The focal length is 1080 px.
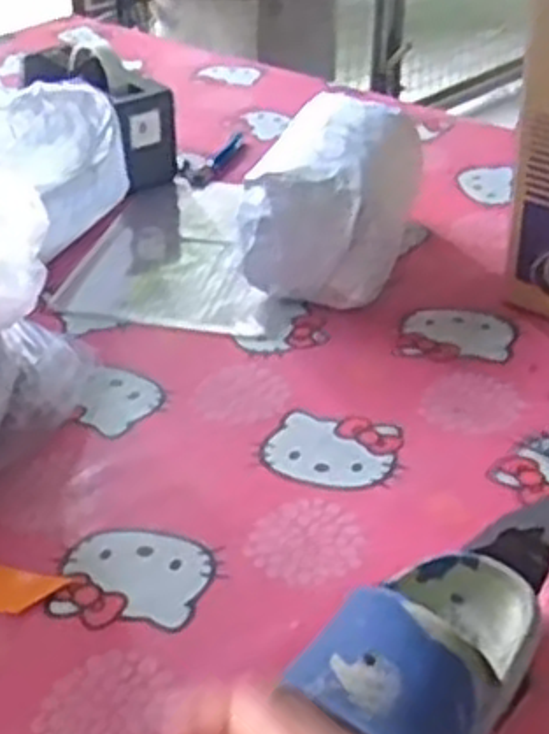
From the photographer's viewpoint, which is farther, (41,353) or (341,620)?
(41,353)

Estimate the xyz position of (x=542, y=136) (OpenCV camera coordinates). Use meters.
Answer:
(0.185, -0.159, 0.744)

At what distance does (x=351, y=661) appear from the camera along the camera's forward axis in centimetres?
48.1

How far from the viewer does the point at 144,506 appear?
633mm

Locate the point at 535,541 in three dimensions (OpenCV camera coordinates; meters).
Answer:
(0.142, 0.094, 0.613)

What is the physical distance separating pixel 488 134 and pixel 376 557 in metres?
0.619

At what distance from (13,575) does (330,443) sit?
0.691 ft

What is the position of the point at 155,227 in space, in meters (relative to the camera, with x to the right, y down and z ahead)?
(-0.110, -0.129, 0.989)

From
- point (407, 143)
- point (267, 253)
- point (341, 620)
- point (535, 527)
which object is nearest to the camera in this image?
point (341, 620)

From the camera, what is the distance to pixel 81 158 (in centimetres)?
87.3

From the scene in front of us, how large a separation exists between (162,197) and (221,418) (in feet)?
1.184

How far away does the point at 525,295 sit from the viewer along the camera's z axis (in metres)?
0.804

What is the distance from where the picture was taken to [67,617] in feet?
1.845

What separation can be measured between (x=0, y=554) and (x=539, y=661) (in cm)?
28.4

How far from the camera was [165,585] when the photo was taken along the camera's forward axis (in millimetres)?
580

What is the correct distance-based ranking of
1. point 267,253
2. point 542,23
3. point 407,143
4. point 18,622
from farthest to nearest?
1. point 407,143
2. point 267,253
3. point 542,23
4. point 18,622

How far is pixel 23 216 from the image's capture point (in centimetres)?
61.7

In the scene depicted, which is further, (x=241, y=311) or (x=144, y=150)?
(x=144, y=150)

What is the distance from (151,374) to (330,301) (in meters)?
0.151

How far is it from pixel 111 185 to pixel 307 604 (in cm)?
46.1

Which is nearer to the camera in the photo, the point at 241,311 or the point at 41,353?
the point at 41,353

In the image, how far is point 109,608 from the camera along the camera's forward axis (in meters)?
0.567

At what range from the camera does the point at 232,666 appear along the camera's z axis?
0.537 metres
